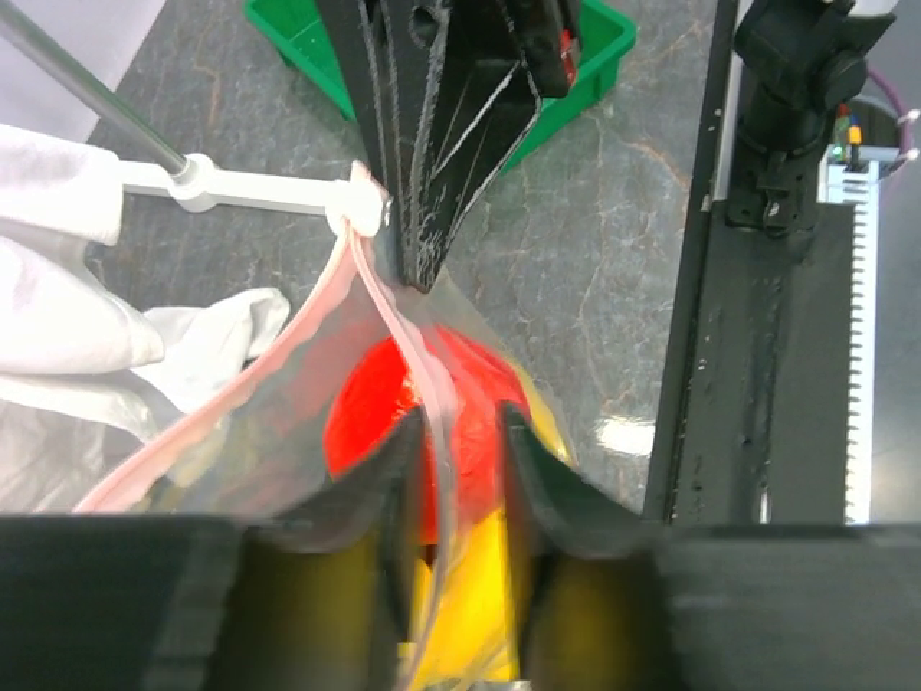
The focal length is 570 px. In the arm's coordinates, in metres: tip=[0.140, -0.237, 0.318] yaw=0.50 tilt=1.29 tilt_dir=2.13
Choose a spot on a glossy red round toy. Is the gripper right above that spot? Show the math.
Glossy red round toy: pixel (379, 395)
Going straight down, the gripper lands at: (492, 454)
Gap right in the image ≈ -0.036 m
Gap up in the image ≈ 0.019 m
Image right, in the arm's axes = (cos(yaw), sin(yaw)) = (cos(0.50), sin(0.50)) = (0.878, 0.479)
Image up, in the arm's axes = (-sin(yaw), cos(yaw)) = (-0.479, 0.878)
Move = gap right × image right + gap up × image up = -0.036 × (0.878, 0.479) + 0.019 × (-0.479, 0.878) = (-0.041, -0.001) m
New position = tip + move = (0.140, -0.237) + (-0.041, -0.001) = (0.099, -0.238) m
Length of the move = √((-0.041)² + (-0.001)²) = 0.041 m
Lined up (within 0.02 m)? 0.041 ≥ 0.02, so no
